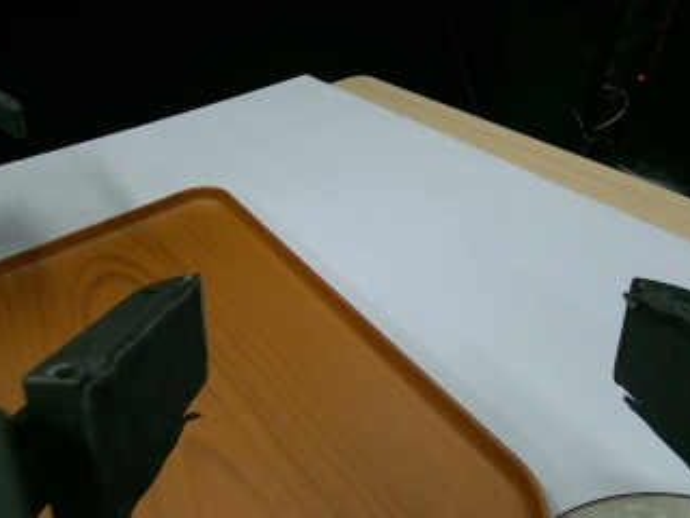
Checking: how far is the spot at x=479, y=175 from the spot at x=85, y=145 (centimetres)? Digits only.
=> 44.5
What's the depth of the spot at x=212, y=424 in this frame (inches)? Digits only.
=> 10.0
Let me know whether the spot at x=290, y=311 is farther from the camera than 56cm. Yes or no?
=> No.
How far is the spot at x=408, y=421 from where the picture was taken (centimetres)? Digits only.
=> 24.4
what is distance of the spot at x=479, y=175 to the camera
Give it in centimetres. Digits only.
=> 43.0
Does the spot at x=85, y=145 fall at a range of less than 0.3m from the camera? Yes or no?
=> No.
